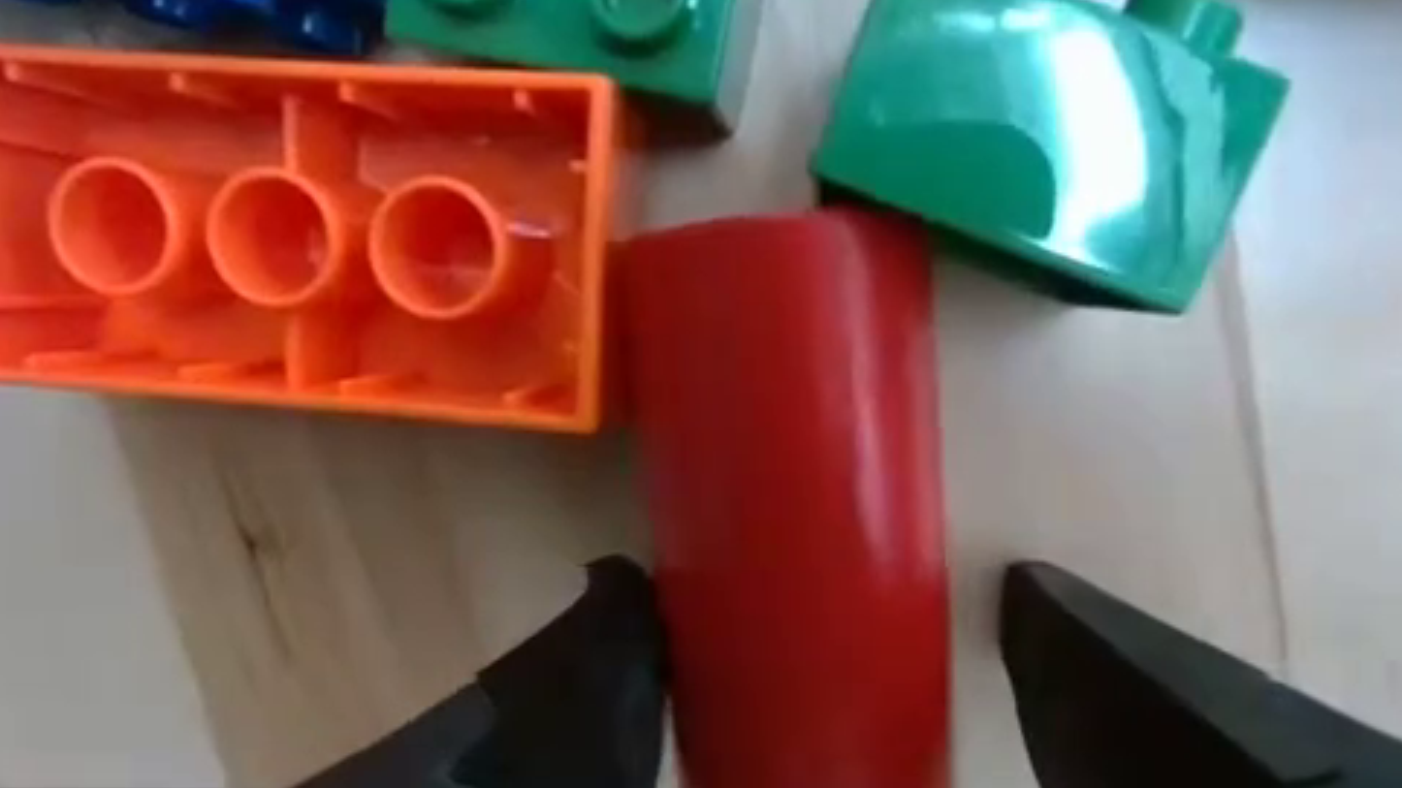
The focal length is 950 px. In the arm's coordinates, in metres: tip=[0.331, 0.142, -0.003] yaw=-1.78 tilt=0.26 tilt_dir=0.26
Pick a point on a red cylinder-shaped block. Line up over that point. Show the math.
Red cylinder-shaped block: pixel (789, 533)
Spot straight below the gripper: (843, 608)
Gap right in the picture ≈ -0.004 m
Gap up in the picture ≈ 0.014 m
Picture right, in the arm's axes = (cos(yaw), sin(yaw)) = (cos(-1.78), sin(-1.78)) = (-0.208, -0.978)
Picture up, in the arm's axes = (-sin(yaw), cos(yaw)) = (0.978, -0.208)
Move = gap right × picture right + gap up × picture up = -0.004 × (-0.208, -0.978) + 0.014 × (0.978, -0.208) = (0.015, 0.001) m
New position = tip + move = (0.331, 0.142) + (0.015, 0.001) = (0.346, 0.143) m
Distance to move = √(0.015² + 0.001²) = 0.015 m
Lined up already (within 0.02 m)? 0.015 < 0.02, so yes
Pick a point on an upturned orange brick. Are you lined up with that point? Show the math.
Upturned orange brick: pixel (271, 231)
Spot straight below the gripper: (843, 608)
Gap right in the picture ≈ -0.055 m
Gap up in the picture ≈ 0.042 m
Picture right, in the arm's axes = (cos(yaw), sin(yaw)) = (cos(-1.78), sin(-1.78)) = (-0.208, -0.978)
Picture up, in the arm's axes = (-sin(yaw), cos(yaw)) = (0.978, -0.208)
Move = gap right × picture right + gap up × picture up = -0.055 × (-0.208, -0.978) + 0.042 × (0.978, -0.208) = (0.053, 0.045) m
New position = tip + move = (0.331, 0.142) + (0.053, 0.045) = (0.384, 0.187) m
Distance to move = √(0.053² + 0.045²) = 0.070 m
Lined up (within 0.02 m)? 0.070 ≥ 0.02, so no
